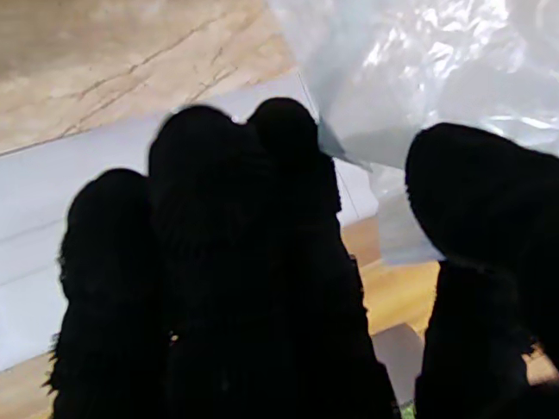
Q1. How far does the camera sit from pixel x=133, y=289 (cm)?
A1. approx. 9cm

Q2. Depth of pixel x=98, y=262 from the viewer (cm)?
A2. approx. 9cm

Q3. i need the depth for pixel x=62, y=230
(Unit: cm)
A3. approx. 32cm

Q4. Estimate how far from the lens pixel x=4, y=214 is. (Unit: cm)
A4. approx. 31cm

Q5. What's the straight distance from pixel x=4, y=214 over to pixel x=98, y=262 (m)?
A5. approx. 0.26m

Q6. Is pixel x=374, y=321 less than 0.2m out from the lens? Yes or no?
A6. no

